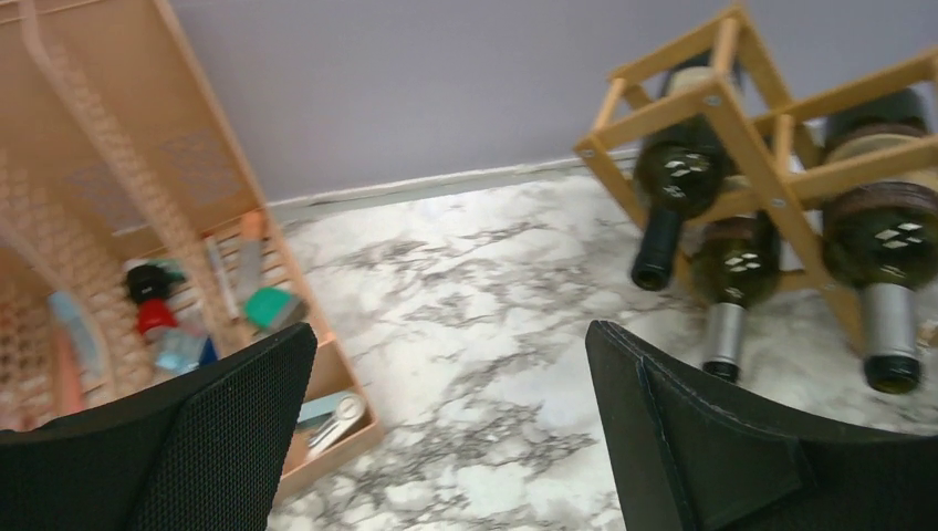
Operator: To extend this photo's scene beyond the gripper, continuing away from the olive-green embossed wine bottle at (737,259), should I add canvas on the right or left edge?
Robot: Left
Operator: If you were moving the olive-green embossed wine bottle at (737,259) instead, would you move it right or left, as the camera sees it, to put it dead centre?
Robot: Left
